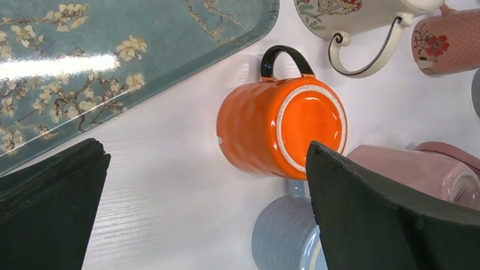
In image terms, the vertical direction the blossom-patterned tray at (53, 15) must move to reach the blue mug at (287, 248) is down.
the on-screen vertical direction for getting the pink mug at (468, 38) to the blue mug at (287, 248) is down
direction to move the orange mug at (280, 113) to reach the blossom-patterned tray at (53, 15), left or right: left
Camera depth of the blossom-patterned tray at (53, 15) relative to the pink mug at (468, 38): closer.
